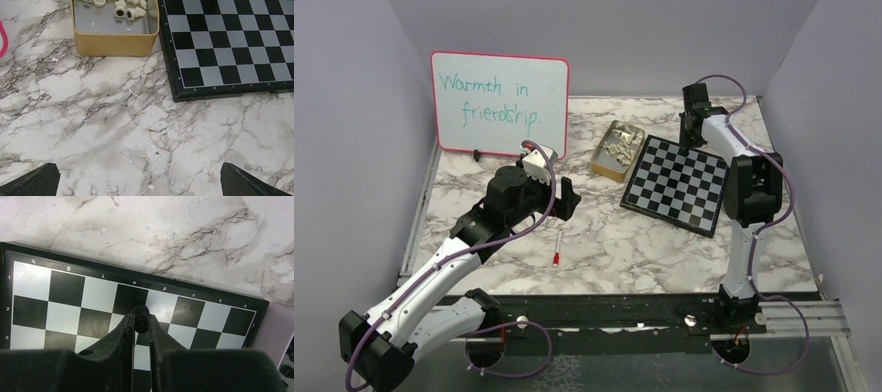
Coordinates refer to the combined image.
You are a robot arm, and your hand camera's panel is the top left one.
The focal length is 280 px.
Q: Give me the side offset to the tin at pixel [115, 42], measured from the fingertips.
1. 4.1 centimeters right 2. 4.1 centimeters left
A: 2
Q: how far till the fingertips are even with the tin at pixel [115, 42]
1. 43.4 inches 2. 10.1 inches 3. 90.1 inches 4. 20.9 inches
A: 2
